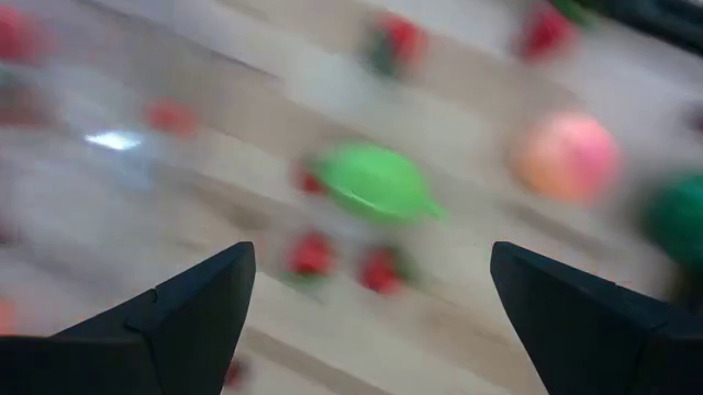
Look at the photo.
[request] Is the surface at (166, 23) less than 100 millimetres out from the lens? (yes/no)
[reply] no
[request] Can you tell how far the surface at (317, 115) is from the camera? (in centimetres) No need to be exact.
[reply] 27
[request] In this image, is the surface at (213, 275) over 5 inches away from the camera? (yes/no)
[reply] no
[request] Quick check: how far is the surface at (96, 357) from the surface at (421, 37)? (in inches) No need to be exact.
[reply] 10
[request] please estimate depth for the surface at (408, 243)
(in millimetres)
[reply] 269
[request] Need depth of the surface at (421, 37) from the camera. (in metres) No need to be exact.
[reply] 0.25
